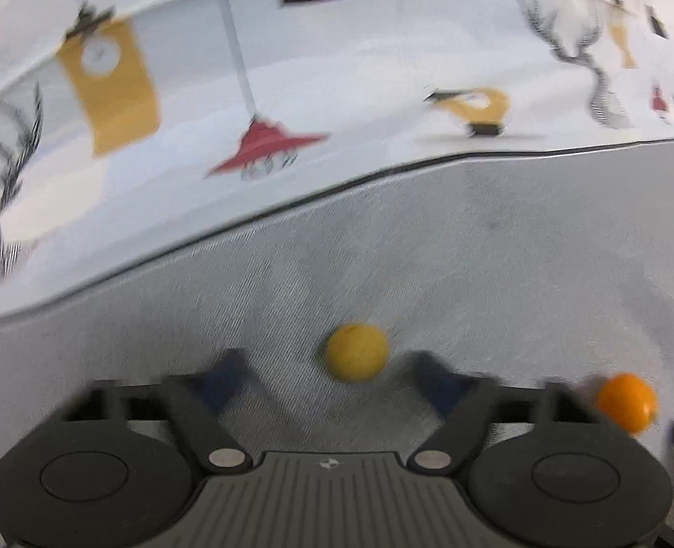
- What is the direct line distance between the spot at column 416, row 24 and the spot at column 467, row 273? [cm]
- 21.0 centimetres
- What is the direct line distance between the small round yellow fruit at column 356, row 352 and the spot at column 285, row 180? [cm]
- 9.9 centimetres
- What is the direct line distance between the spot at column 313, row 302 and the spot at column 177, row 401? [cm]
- 8.7 centimetres
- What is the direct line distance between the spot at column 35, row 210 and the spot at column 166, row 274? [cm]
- 15.4 centimetres
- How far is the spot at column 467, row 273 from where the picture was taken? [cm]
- 16.9 centimetres
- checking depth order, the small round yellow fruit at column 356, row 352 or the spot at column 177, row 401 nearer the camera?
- The spot at column 177, row 401
